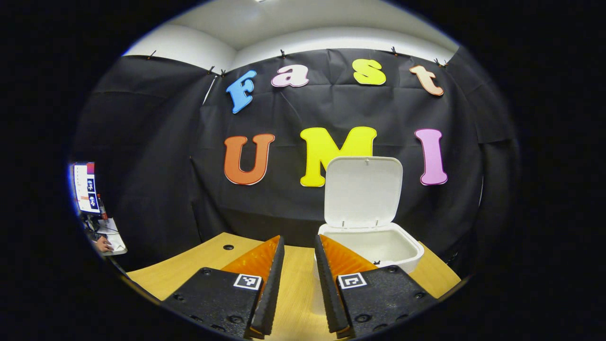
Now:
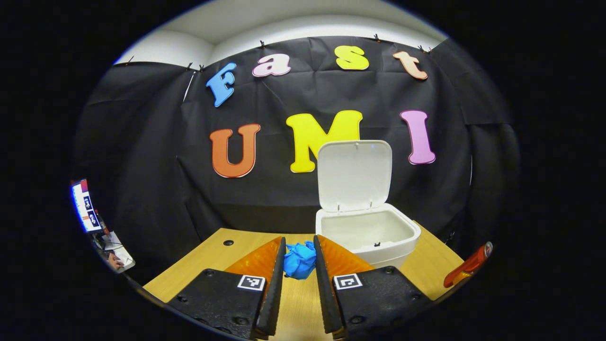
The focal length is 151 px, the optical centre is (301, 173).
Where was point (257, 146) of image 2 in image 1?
[270, 156]
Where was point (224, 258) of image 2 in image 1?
[222, 260]
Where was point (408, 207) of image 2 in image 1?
[414, 228]
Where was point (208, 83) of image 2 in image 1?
[228, 89]
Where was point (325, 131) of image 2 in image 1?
[338, 147]
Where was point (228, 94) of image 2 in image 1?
[246, 101]
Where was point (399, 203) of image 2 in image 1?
[406, 224]
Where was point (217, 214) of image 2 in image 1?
[222, 218]
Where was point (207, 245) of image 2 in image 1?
[207, 246]
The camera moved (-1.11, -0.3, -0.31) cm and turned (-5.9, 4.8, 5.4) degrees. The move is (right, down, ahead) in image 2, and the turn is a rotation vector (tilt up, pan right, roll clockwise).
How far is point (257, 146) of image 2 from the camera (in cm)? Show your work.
Same point in image 1: (270, 156)
Lens distortion: small
Without the rotation = (270, 156) rotated by (5.9, -4.8, -5.4) degrees = (254, 143)
Shift in x = 254 − 257 = -3 px, too small to triangulate
Estimated depth ≈ 67.6 cm
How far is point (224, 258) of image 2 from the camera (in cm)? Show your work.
Same point in image 1: (222, 260)
Lens distortion: too large to triangulate
Estimated depth ≈ 46.1 cm
